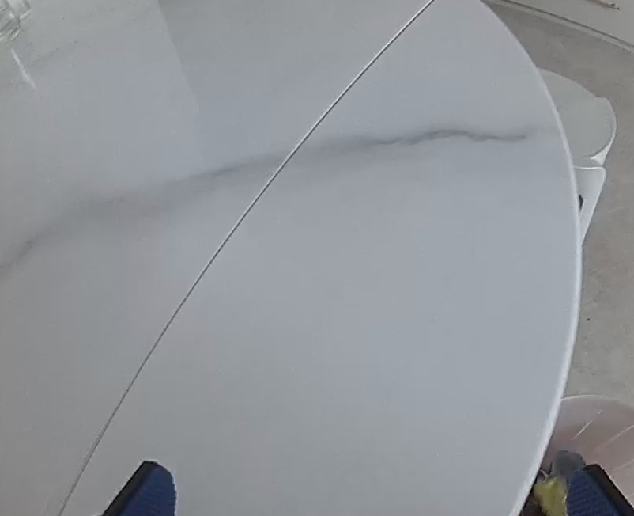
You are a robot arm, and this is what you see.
Does the gap between the lens and the spot at pixel (376, 419) exceed 0.5 m? Answer yes or no.

No

Find the real distance, not the image one, between the spot at pixel (376, 419) and the spot at pixel (261, 343). No need to be exact.

About 0.09 m

Estimate the true distance between the spot at pixel (11, 120) and the spot at pixel (503, 354). No need to be exact.

About 0.60 m

Guess how far the spot at pixel (261, 343) is from the lens. No need to be exact.

About 0.30 m

camera distance: the spot at pixel (365, 302) less than the spot at pixel (11, 120)? Answer yes or no.

Yes

What distance separates the spot at pixel (503, 354) from the camera? No need to be exact.

About 0.27 m

How far back from the lens is the spot at pixel (331, 186)? No need to be exact.

About 0.36 m

